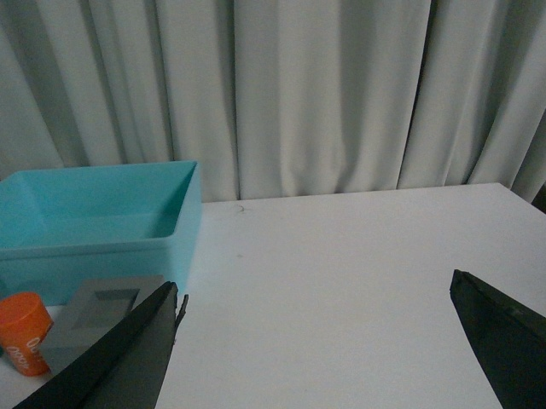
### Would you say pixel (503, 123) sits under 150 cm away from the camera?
Yep.

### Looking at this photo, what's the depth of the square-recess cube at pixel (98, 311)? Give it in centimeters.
About 35.4 cm from the camera.

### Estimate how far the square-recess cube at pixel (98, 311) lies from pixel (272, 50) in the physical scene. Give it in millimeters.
roughly 422 mm

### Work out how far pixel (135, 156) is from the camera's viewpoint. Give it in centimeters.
Approximately 60.9 cm.

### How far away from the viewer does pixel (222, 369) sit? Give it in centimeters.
36.6 cm, roughly.

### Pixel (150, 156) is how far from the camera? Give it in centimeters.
Around 60.7 cm.

